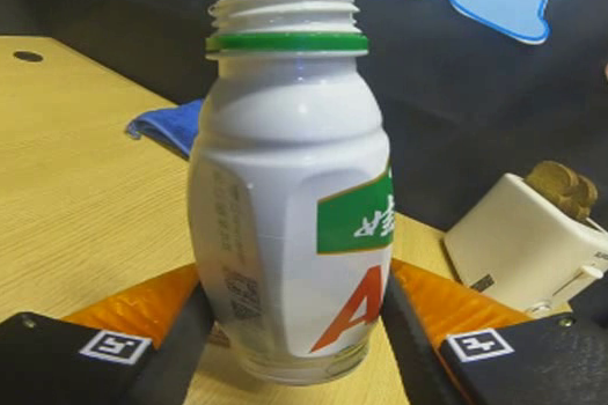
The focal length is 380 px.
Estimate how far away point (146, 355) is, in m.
0.072
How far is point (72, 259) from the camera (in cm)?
20.0
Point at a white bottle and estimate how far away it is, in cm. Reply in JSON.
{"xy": [290, 154], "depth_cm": 8.3}
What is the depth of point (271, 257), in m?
0.089
